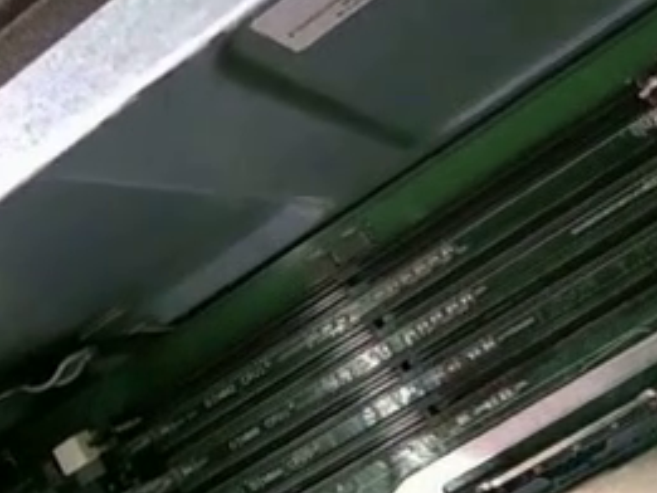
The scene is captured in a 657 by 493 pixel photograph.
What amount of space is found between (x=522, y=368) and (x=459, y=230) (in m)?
0.030

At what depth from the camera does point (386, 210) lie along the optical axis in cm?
21.2

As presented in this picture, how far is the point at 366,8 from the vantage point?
11.2 cm

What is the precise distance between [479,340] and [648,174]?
0.152 feet

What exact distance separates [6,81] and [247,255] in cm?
15.1

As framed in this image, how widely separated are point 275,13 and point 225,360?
13.5cm

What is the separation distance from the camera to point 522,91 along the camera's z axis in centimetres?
20.2

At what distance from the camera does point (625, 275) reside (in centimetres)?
19.8

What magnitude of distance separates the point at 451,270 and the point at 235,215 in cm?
5.1

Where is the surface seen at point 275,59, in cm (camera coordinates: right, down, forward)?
(-0.6, -2.1, 11.0)

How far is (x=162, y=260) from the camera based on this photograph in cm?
18.4

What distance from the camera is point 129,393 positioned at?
229 mm

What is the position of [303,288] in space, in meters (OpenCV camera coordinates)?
(-0.006, 0.009, 0.217)

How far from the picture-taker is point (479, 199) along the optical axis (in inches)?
8.02

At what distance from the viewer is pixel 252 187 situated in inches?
6.46

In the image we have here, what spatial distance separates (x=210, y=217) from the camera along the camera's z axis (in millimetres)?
170

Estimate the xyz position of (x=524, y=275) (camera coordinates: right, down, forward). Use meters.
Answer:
(0.039, 0.005, 0.203)

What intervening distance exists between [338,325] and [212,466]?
0.043 m
